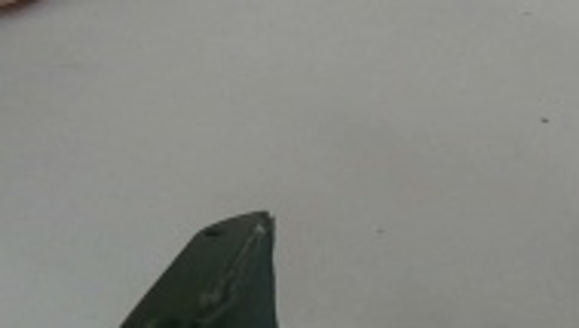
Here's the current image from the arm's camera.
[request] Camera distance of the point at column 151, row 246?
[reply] Maybe 14.2 cm.
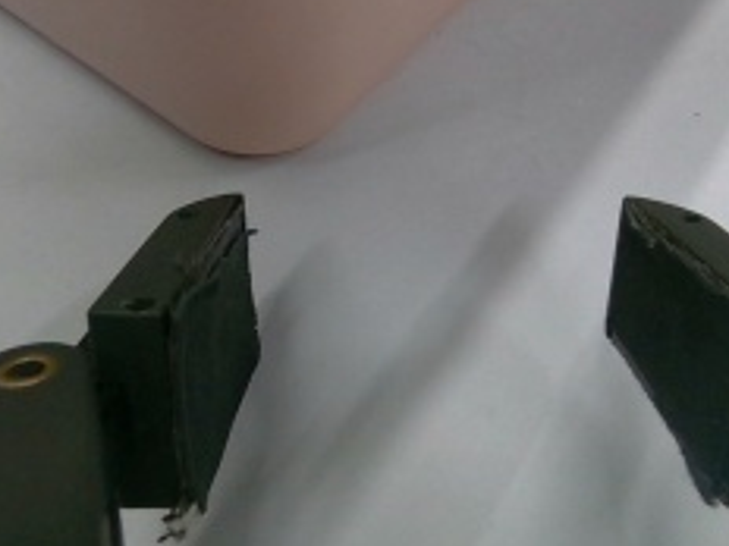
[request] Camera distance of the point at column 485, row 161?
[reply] Maybe 13.7 cm.
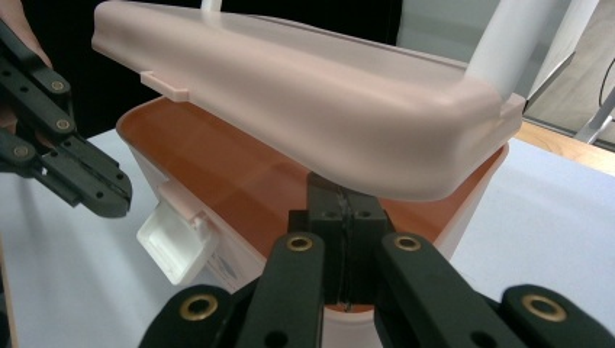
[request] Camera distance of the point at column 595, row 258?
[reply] Maybe 26.0 cm.
